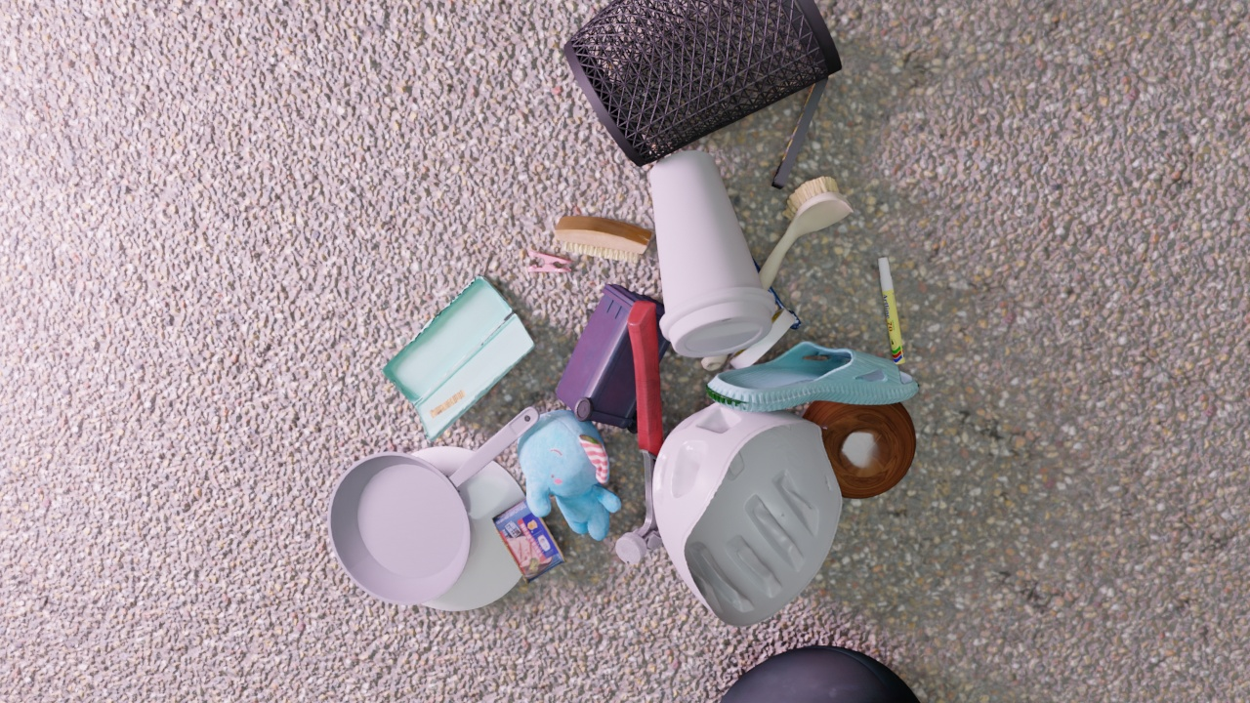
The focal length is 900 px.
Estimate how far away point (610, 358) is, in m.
1.047
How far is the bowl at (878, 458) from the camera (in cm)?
110.3
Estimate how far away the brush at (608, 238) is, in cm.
110.8
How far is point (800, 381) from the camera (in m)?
1.000
